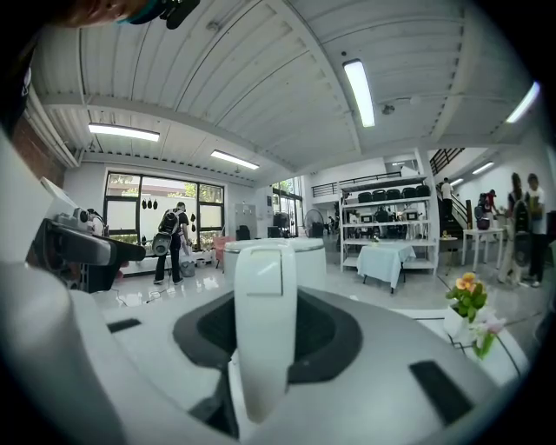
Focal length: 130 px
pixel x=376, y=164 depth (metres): 5.77
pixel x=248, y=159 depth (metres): 3.23
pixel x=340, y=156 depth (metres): 2.90
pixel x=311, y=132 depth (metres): 2.20
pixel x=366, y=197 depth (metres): 2.32
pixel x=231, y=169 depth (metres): 3.73
